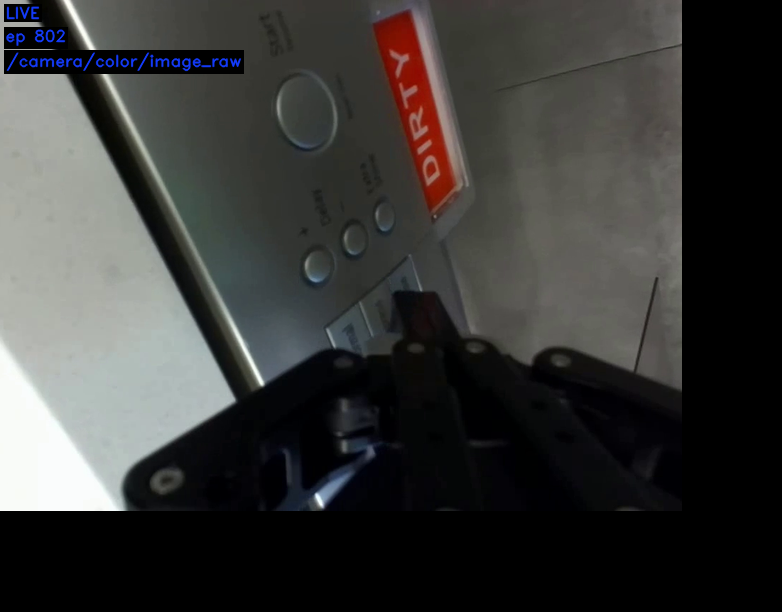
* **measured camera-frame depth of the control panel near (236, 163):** 13.3 centimeters.
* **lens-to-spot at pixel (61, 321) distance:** 10.4 centimeters.
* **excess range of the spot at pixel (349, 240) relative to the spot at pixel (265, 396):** 5.4 centimeters.
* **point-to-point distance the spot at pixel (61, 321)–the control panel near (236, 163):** 5.6 centimeters.
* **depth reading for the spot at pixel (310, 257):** 15.1 centimeters.
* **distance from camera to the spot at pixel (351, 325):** 16.4 centimeters.
